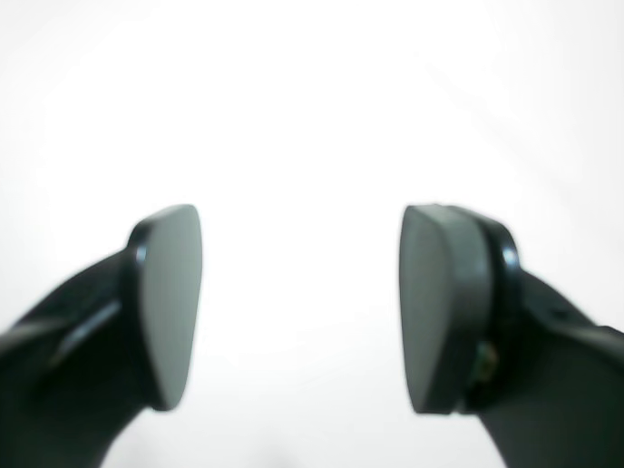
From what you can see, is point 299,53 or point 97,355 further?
point 299,53

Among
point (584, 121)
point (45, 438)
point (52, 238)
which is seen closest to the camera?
point (45, 438)

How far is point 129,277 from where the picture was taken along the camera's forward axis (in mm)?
80

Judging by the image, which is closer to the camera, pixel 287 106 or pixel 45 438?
pixel 45 438

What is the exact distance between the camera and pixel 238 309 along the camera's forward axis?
0.218m

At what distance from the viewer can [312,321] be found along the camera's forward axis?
0.224 m

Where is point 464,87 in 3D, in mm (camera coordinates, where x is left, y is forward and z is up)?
(-91, 303, 87)

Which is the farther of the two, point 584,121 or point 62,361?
point 584,121

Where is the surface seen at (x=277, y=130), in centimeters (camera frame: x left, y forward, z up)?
(1.8, 25.8, 5.3)

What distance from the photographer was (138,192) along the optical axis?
227 mm

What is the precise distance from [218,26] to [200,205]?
107 mm

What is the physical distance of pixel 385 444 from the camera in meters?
0.211

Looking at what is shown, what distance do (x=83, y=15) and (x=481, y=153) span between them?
8.83 inches

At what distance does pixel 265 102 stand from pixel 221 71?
28mm

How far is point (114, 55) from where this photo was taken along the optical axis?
251 mm

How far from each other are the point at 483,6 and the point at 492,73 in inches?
2.11

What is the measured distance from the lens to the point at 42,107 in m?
0.231

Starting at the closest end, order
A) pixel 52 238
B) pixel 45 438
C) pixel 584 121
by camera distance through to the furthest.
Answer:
pixel 45 438
pixel 52 238
pixel 584 121

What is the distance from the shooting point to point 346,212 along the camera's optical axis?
250mm

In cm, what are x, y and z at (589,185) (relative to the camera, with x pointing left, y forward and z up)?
(-16.7, 29.9, 2.9)

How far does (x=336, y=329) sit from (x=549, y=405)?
15.7 cm

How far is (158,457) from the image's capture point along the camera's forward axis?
188mm

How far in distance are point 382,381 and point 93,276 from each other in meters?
0.166
